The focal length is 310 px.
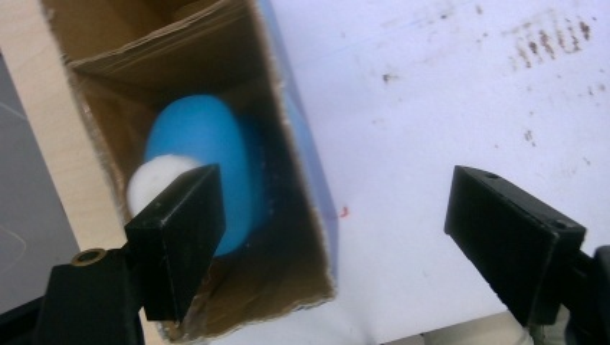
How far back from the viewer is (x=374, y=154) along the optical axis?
0.304m

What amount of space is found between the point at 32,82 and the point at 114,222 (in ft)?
0.591

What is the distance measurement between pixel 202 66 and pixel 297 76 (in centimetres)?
11.4

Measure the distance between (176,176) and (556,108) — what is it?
33.6 cm

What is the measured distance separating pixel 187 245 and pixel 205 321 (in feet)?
0.406

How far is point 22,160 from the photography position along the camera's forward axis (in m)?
1.053

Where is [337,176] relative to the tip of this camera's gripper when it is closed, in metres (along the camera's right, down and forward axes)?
(0.022, -0.004, 0.195)

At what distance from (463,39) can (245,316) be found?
295 millimetres

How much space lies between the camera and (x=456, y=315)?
0.313 metres

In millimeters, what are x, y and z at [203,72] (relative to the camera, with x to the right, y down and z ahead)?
(-72, -71, 220)

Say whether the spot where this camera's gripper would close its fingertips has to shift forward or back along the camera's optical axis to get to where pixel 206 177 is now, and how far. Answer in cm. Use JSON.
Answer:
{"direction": "back", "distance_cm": 2.1}

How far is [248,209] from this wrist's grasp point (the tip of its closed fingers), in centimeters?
5.7

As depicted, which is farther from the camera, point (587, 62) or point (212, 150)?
point (587, 62)

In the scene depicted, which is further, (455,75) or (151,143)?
(455,75)

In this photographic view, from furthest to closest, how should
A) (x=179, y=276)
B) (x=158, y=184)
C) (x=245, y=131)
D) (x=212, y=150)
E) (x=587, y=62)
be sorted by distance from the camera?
1. (x=587, y=62)
2. (x=245, y=131)
3. (x=212, y=150)
4. (x=158, y=184)
5. (x=179, y=276)

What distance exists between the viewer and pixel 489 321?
0.313 m

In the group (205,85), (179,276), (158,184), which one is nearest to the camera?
(179,276)

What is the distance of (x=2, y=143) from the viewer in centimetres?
105.3

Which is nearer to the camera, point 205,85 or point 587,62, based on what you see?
point 205,85

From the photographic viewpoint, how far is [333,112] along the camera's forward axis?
0.303 m

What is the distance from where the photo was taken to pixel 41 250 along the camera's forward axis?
1078 mm

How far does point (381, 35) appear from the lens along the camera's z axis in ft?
0.961

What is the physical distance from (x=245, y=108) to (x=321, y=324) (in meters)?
0.234

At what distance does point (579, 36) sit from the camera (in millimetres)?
280

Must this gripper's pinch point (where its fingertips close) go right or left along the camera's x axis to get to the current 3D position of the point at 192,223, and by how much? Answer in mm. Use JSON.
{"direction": "left", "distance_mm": 39}

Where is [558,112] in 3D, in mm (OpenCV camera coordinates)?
(235, -56, 287)

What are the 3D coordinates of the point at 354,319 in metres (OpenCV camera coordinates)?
(0.051, 0.152, 0.321)
